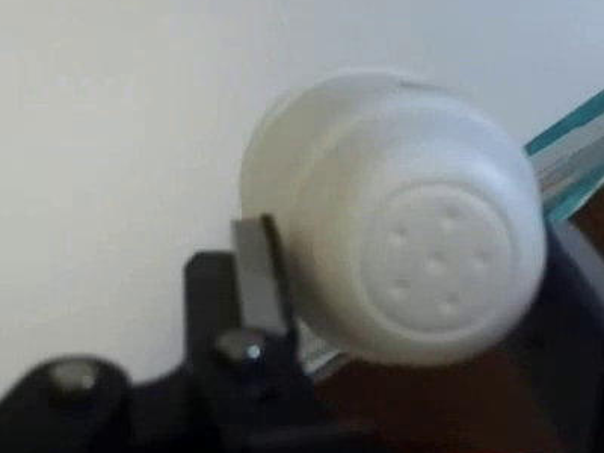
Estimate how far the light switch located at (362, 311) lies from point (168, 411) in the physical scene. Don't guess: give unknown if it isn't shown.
unknown
